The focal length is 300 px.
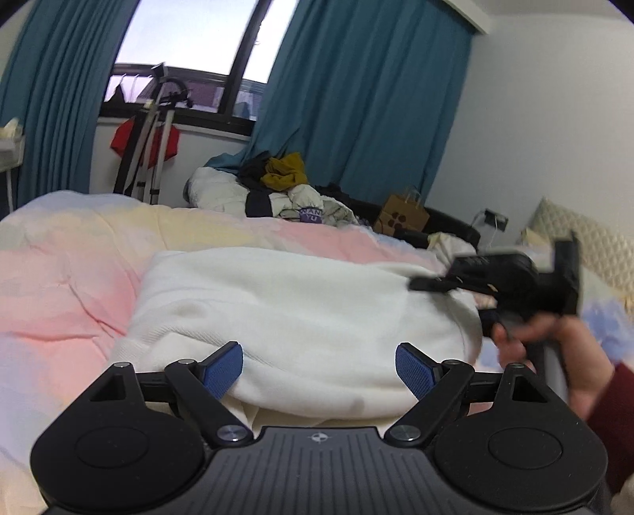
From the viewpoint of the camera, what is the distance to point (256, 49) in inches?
58.41

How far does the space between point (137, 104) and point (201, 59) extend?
506 mm

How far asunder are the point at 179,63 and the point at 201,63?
0.495 ft

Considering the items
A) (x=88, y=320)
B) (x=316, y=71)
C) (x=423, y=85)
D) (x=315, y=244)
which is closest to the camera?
(x=88, y=320)

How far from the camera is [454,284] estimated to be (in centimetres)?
27.6

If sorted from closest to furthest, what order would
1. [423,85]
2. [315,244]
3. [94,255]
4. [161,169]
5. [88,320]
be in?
[88,320]
[94,255]
[315,244]
[161,169]
[423,85]

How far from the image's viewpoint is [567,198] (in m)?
1.184

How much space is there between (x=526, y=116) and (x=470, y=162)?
578mm

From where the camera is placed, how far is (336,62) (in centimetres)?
148.2

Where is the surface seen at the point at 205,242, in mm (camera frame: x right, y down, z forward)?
(-235, -70, 574)

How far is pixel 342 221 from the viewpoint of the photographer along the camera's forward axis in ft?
4.743

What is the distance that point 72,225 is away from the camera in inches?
16.35

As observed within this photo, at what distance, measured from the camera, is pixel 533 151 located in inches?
53.66

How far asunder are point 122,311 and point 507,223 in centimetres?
194.0

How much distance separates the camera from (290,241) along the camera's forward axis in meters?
0.688

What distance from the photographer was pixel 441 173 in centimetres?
209.5

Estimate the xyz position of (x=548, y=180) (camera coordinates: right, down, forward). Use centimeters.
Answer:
(135.6, -56.7, 128.9)

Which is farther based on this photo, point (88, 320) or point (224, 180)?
point (224, 180)

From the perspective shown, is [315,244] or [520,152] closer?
[315,244]

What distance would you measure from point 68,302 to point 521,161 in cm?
213.6

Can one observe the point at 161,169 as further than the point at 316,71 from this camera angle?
No

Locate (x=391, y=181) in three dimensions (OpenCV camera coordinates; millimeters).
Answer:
(527, -697, 2047)

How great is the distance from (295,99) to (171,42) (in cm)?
95.0
